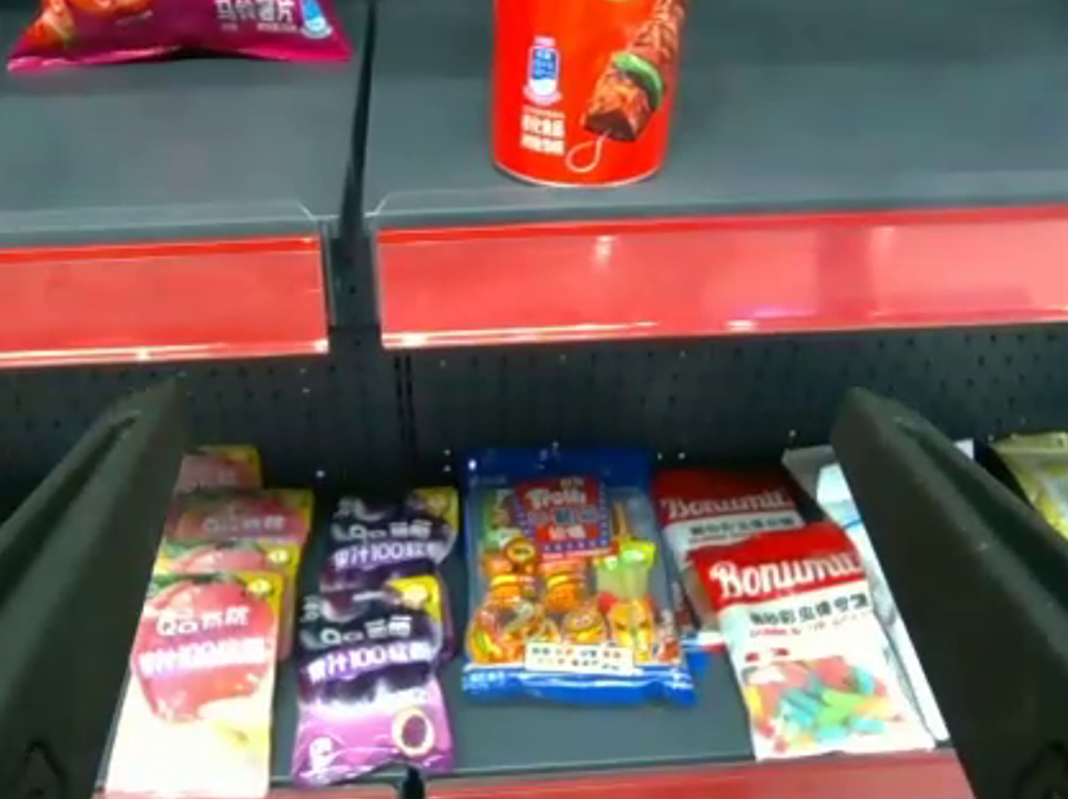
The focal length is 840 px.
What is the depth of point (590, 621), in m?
0.61
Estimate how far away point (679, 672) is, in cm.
58.8
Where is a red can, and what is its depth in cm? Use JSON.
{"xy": [587, 80], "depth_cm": 27.3}
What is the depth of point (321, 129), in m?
0.34
